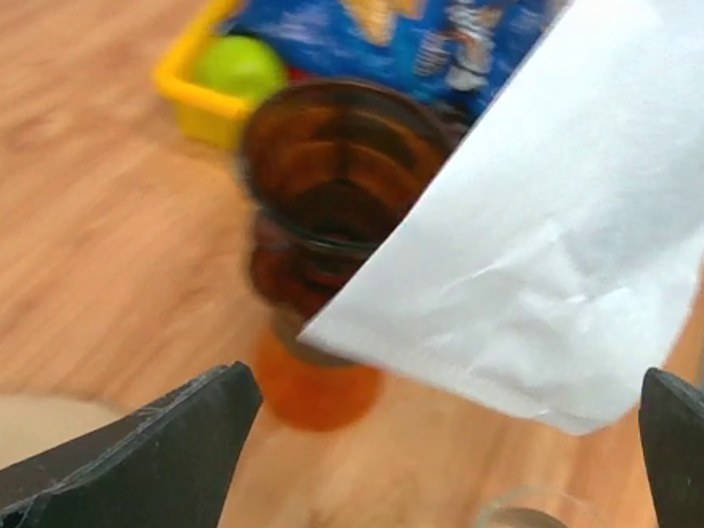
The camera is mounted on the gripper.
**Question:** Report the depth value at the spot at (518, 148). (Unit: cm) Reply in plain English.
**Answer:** The depth of the spot at (518, 148) is 14.7 centimetres.

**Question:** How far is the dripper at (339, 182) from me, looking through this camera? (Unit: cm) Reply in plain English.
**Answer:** The distance from the camera to the dripper at (339, 182) is 37.4 centimetres.

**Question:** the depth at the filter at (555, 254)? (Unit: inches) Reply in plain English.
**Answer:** Seen from the camera, the filter at (555, 254) lies at a depth of 6.5 inches.

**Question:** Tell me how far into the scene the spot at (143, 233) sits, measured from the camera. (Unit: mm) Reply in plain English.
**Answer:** Measured from the camera, the spot at (143, 233) is 534 millimetres away.

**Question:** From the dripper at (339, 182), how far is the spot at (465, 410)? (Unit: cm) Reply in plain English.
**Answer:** The real-world distance between the dripper at (339, 182) and the spot at (465, 410) is approximately 20.1 centimetres.

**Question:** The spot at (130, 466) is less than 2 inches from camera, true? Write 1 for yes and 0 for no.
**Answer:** 0

